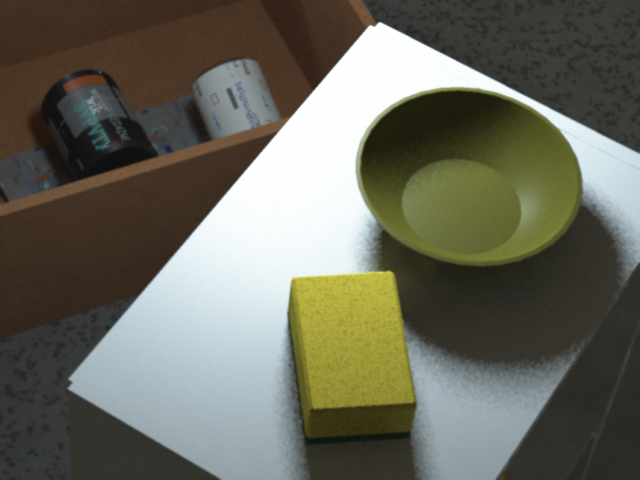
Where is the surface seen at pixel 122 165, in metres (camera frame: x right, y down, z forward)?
(-0.172, -0.065, 1.734)

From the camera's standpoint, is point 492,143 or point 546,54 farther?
point 546,54

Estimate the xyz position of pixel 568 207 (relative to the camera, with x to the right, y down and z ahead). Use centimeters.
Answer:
(14.2, -1.9, 113.9)

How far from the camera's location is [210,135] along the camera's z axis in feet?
5.841

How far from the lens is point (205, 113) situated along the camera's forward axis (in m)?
1.778

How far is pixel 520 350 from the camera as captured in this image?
1.112m

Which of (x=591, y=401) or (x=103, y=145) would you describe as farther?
(x=103, y=145)

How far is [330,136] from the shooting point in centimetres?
119.4

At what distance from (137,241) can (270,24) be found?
1.166 feet

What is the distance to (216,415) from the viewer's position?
1070mm

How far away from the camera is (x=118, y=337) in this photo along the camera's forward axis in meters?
1.095

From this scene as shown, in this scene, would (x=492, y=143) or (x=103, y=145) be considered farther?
(x=103, y=145)

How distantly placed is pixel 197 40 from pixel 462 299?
2.805ft

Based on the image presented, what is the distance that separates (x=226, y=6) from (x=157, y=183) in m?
0.376

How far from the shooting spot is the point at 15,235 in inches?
63.14

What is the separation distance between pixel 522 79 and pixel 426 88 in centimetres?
72.8

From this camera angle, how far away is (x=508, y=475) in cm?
135.9
